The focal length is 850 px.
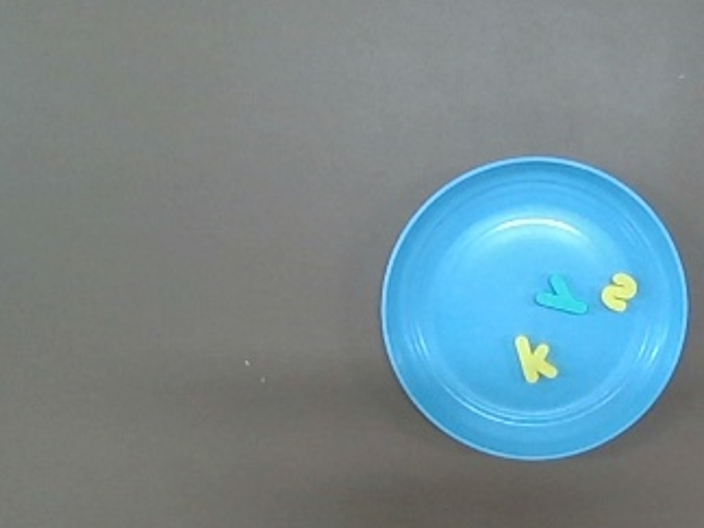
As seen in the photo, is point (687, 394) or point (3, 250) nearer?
point (687, 394)

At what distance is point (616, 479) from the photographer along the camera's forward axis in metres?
0.55

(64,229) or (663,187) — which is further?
(64,229)

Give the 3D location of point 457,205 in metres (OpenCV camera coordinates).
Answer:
(0.069, -0.038, 0.546)

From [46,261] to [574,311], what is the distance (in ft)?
1.17

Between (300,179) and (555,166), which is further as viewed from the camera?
(300,179)

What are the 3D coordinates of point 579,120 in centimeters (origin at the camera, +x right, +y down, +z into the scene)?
(14.8, -9.4, 54.4)

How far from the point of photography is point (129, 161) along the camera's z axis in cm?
59.3

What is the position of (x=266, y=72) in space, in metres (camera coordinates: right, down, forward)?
(-0.053, -0.122, 0.574)

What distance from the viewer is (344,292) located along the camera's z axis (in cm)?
57.6

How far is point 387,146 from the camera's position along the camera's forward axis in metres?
0.56

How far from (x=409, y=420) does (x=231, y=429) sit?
0.405ft

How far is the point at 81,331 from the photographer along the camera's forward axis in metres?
0.61

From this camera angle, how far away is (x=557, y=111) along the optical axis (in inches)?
21.48

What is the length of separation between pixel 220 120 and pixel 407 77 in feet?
0.41

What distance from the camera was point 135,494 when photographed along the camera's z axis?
609mm

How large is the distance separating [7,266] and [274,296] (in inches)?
7.12

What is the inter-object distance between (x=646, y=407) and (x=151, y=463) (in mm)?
343

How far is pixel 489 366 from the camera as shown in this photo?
1.821 feet

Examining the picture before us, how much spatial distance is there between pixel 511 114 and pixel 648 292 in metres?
0.15

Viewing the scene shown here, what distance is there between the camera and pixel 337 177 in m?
0.57
